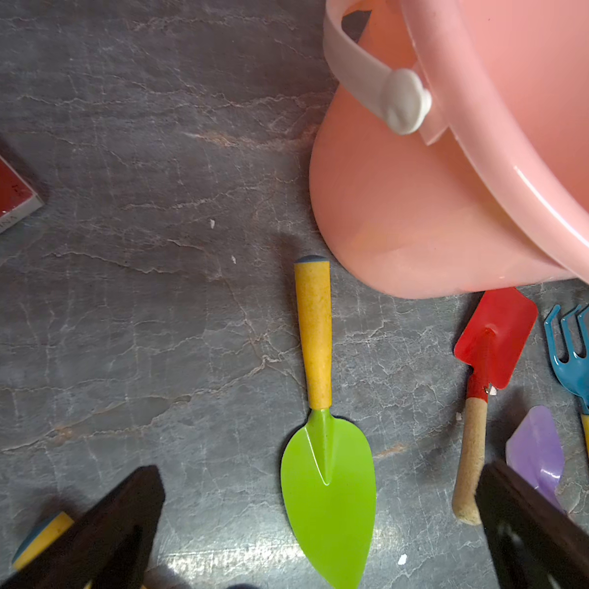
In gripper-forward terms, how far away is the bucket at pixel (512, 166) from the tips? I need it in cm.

about 4.0 cm

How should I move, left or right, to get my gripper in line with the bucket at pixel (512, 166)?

right

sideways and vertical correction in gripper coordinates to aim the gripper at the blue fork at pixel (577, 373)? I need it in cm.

right 27.9 cm; down 14.7 cm

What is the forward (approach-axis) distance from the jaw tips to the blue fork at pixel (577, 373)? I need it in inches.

about 8.7 in

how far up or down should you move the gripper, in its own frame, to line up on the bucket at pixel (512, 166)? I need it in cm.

up 7.5 cm

